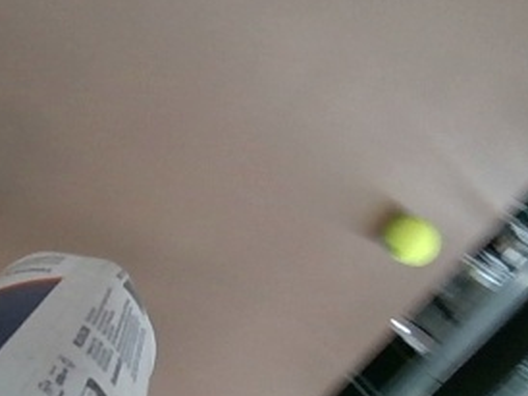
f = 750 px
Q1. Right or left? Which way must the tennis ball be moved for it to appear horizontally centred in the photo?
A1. left

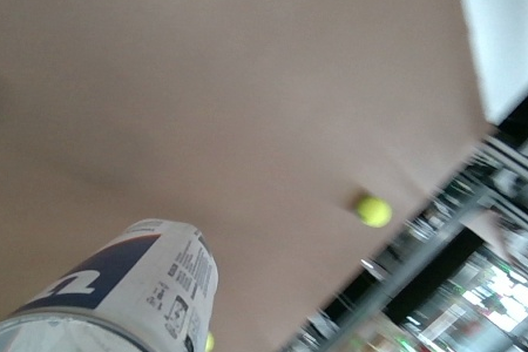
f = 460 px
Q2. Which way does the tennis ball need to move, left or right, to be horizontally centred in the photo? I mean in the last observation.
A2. left

